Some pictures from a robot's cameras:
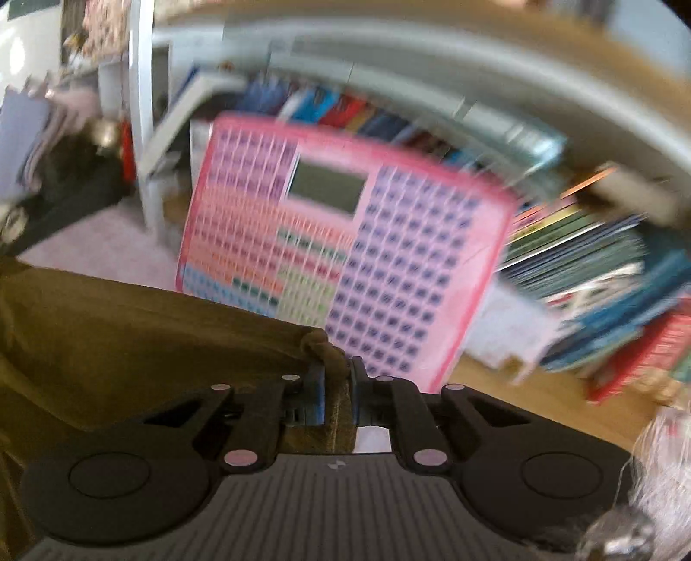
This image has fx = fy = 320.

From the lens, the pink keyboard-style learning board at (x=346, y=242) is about 0.239 metres away.
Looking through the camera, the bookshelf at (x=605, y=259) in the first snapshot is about 0.176 metres away.
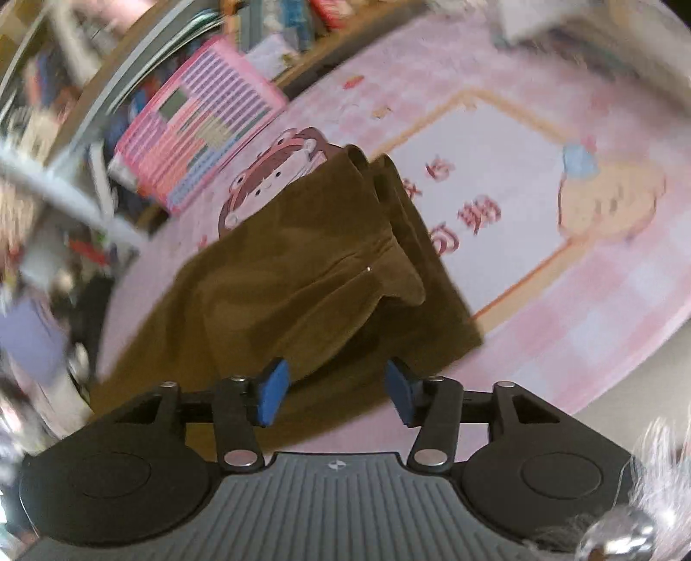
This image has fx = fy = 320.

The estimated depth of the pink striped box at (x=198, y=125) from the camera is 0.501 metres.
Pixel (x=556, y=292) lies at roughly 0.153 metres from the camera.
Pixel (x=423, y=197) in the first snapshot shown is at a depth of 0.212 metres.
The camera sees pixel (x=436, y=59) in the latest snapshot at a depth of 0.325 metres.
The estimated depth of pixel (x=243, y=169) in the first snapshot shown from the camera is 0.265 metres.
